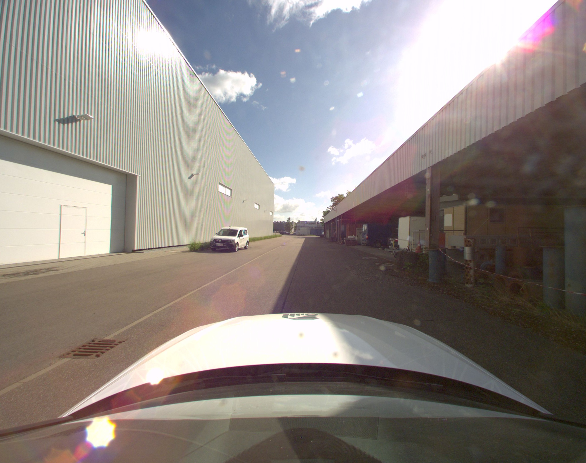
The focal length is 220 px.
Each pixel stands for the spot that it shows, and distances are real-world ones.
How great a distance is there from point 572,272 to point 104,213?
16.7 m

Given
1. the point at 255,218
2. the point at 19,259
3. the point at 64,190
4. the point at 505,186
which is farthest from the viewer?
the point at 255,218

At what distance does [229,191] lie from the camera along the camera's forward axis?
2752cm

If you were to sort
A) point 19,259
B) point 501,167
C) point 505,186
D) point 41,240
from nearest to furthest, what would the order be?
point 19,259, point 41,240, point 501,167, point 505,186

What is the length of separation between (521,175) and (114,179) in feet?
75.2

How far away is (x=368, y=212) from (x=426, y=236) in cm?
3093

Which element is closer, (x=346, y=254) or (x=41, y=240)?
(x=41, y=240)

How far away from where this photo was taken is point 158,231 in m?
14.5

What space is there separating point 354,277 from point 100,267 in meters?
9.20

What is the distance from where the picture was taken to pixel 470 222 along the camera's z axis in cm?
899

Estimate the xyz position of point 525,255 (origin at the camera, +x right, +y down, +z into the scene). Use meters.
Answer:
(6.22, 0.67, 5.98)

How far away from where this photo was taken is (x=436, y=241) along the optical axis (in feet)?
26.8

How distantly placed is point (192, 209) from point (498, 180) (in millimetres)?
22367

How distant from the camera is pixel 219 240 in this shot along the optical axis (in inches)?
584

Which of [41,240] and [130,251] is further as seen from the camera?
[130,251]

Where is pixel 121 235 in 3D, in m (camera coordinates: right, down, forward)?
(-9.94, 0.32, 12.44)

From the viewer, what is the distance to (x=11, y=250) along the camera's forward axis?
25.6ft

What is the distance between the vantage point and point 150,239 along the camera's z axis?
1374 centimetres

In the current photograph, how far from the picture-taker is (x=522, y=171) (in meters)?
12.1

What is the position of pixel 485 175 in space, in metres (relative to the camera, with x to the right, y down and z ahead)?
(11.52, -3.30, 13.44)

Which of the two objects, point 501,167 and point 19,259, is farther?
point 501,167

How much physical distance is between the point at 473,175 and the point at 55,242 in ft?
71.6

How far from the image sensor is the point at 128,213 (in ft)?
41.1
